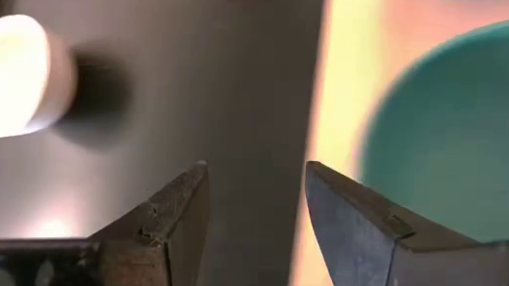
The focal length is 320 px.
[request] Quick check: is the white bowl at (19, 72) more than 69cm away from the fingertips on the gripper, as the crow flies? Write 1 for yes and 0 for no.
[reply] 0
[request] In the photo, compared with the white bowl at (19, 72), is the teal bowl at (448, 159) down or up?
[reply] down
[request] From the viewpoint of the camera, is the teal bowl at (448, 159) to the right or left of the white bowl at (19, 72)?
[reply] right
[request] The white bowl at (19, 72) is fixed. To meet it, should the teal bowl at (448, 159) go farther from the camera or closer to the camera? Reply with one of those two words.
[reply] farther
